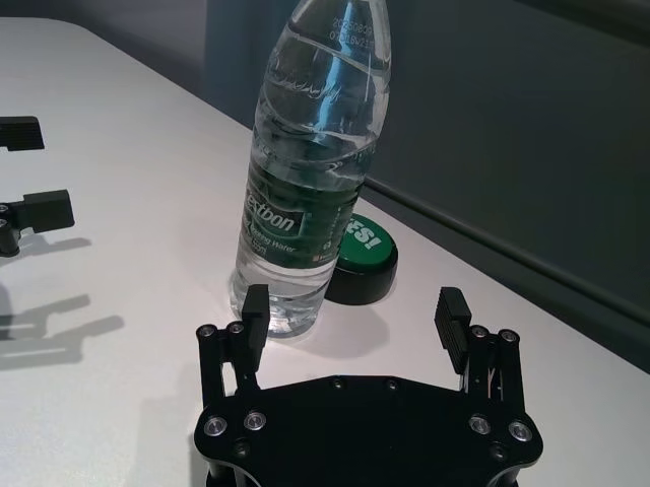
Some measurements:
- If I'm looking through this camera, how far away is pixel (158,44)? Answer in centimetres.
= 59.9
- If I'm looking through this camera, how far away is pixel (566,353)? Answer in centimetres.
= 32.4
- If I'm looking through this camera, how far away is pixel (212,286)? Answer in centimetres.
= 28.5
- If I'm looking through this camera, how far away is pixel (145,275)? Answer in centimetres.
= 27.7
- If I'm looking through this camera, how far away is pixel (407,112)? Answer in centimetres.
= 70.4
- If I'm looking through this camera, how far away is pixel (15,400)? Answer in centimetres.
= 19.6
